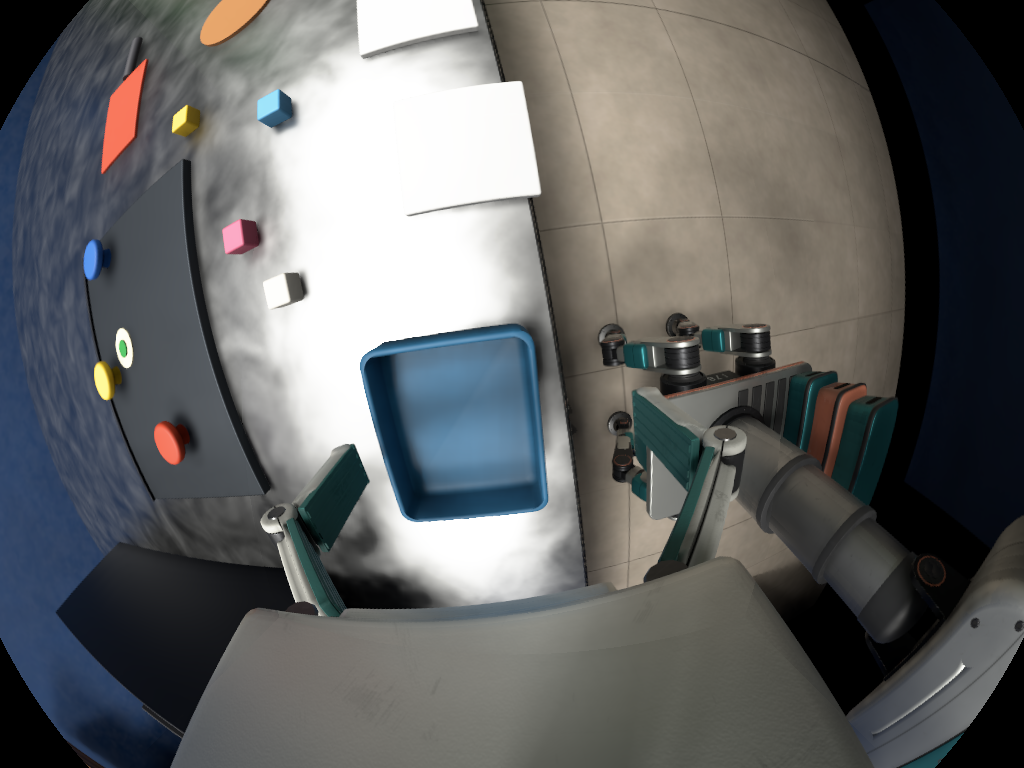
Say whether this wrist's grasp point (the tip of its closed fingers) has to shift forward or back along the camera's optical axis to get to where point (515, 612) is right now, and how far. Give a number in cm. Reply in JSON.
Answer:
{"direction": "back", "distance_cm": 12.4}

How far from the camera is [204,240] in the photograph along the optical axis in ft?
0.584

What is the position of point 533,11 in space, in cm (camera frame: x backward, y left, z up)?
(-73.8, -8.0, 139.0)

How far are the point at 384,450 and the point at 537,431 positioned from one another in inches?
3.69

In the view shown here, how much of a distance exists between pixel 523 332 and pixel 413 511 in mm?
144

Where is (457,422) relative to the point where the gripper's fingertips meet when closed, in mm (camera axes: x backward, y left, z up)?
(-58, 27, 2)

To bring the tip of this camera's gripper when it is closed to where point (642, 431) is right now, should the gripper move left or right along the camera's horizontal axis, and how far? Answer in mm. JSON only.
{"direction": "right", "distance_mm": 73}

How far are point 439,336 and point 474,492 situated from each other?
11.7 centimetres

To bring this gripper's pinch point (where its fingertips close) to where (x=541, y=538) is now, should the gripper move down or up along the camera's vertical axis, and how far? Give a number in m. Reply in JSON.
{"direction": "down", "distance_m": 0.101}

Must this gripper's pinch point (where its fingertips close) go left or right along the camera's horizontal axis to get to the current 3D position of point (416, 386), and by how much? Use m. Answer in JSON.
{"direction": "left", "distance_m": 0.053}

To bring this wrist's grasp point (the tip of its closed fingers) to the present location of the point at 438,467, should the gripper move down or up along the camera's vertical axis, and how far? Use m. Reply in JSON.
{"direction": "down", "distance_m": 0.032}

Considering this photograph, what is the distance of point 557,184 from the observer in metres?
0.976

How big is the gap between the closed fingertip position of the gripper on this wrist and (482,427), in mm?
61

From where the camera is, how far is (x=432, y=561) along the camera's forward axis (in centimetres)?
27.2

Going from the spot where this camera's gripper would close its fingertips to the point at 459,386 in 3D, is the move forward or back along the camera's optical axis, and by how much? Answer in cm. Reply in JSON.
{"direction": "forward", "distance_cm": 5.1}

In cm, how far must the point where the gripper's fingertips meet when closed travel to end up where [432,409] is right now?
7.1

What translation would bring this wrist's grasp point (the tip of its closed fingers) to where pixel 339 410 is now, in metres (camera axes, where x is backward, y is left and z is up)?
(-0.056, 0.115, 0.009)

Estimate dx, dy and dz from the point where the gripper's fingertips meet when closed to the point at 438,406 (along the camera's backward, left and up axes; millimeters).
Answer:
(-54, 39, 13)

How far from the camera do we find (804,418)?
1.821 ft

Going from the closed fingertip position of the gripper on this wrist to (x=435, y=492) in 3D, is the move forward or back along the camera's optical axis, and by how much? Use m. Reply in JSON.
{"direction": "forward", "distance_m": 0.072}
